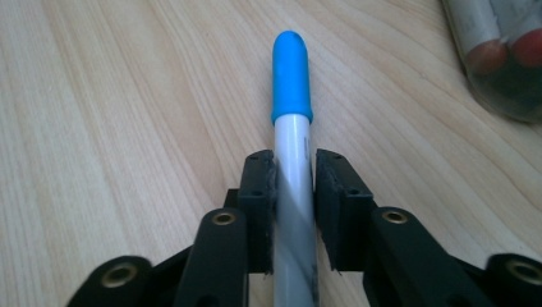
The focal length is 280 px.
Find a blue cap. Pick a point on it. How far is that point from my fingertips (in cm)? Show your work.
Where the fingertips would meet: at (292, 169), depth: about 11.2 cm
Blue cap: at (290, 59), depth: about 10.4 cm
Forward = object depth - fingertip depth = 10.4 - 11.2 = -0.8 cm
Right of the fingertips: about -0.1 cm
Down from the fingertips: about -4.2 cm
Straight-line distance = sqrt(forward^2 + right^2 + down^2) = sqrt((-0.8)^2 + (-0.1)^2 + (-4.2)^2) = 4.3 cm
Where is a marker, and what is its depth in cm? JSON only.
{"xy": [482, 47], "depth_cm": 12.3}
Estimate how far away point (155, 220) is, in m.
0.11
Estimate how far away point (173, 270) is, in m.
0.06
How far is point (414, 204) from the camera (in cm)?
11.1
